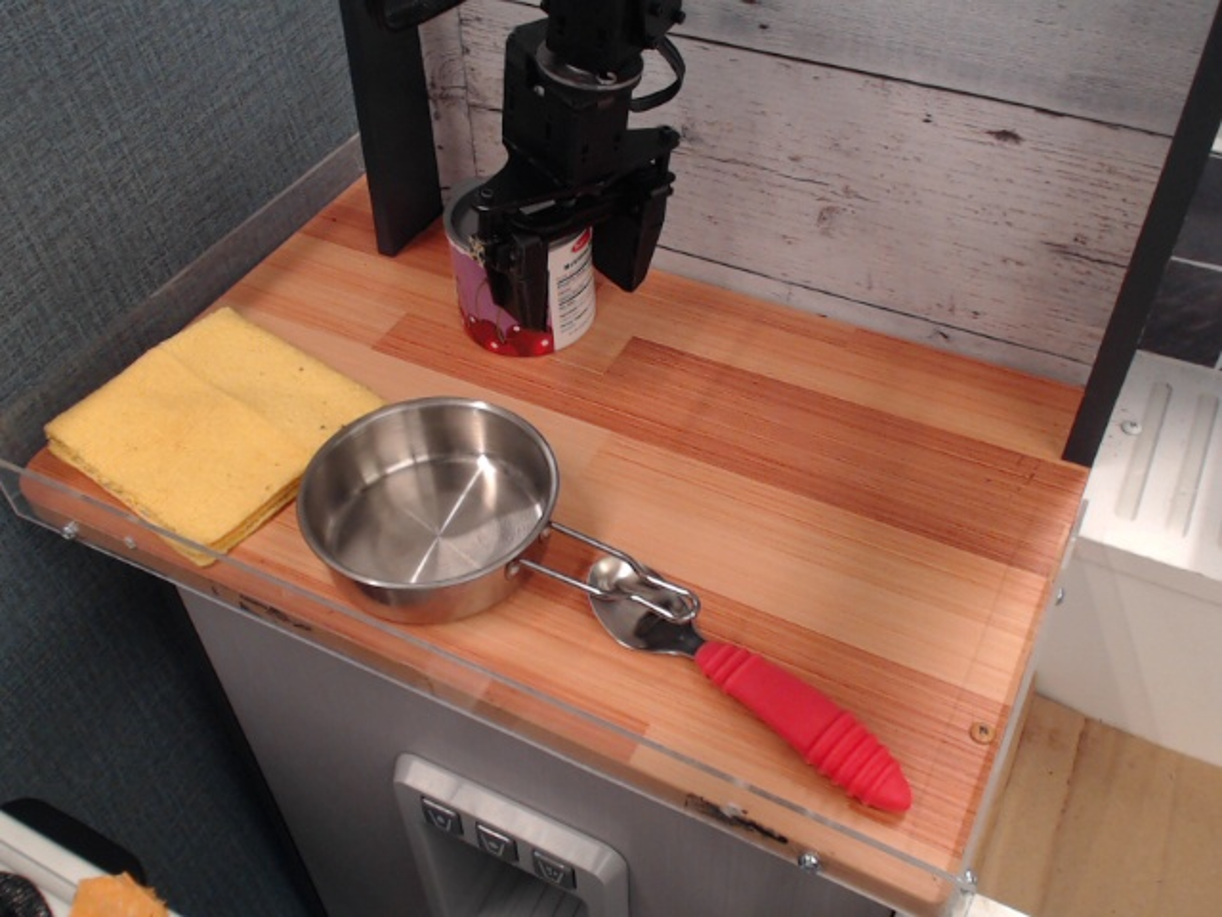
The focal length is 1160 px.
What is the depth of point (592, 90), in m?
0.41
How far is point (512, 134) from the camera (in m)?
0.46
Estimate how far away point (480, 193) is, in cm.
43.6
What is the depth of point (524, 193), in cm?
44.0
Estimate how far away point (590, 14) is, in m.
0.40
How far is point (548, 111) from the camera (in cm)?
43.6
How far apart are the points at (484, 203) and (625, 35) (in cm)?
7.9
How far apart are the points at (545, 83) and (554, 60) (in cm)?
1.2
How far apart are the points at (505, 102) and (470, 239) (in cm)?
5.8
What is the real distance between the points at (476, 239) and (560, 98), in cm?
6.2
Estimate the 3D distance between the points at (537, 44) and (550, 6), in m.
0.03
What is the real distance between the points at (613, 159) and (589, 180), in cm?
1.3
